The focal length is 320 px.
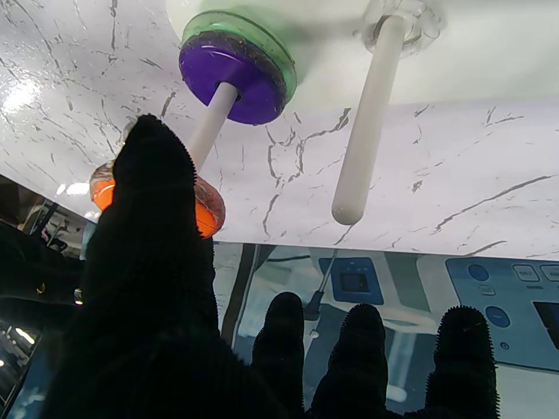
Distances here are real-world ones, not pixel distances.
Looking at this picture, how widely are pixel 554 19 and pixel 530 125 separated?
6.3 centimetres

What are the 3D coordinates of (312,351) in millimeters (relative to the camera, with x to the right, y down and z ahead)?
(54, 231, 512)

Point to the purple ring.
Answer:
[236, 81]

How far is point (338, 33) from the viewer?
0.140m

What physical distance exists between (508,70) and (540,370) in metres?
0.397

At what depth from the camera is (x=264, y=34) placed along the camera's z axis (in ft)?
0.440

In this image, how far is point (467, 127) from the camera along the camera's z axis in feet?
0.574

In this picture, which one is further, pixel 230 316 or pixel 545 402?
pixel 230 316

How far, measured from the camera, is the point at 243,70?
13.6 cm

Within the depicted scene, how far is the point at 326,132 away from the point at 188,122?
114mm

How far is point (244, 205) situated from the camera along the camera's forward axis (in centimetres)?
37.0

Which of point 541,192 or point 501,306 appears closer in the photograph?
point 541,192

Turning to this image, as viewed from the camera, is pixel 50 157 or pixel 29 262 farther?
pixel 50 157

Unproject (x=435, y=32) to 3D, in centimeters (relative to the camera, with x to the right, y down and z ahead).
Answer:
(6.0, -6.8, 12.6)

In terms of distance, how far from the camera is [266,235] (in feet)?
1.423

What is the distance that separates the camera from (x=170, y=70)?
0.691ft

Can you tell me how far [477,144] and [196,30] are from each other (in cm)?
16.0

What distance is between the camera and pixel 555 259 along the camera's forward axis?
256 millimetres
